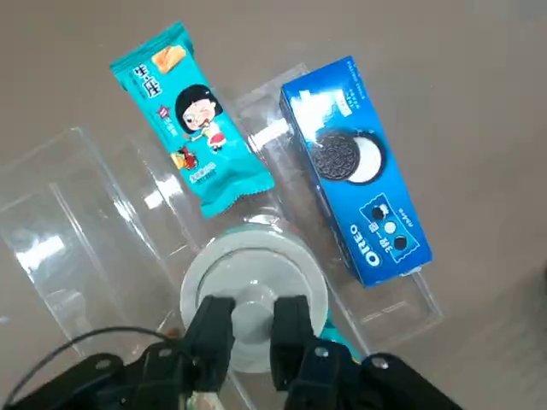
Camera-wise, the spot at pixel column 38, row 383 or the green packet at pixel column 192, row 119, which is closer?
green packet at pixel column 192, row 119
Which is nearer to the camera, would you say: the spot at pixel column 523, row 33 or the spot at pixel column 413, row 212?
spot at pixel column 413, row 212
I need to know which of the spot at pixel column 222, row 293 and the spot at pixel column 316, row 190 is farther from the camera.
spot at pixel column 316, row 190
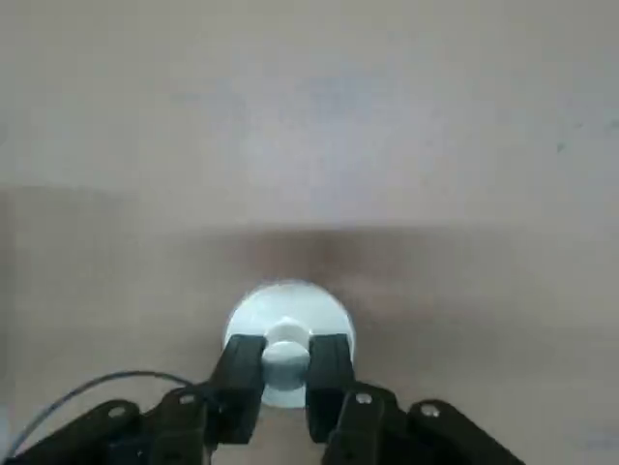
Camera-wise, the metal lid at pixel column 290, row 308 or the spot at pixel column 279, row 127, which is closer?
metal lid at pixel column 290, row 308
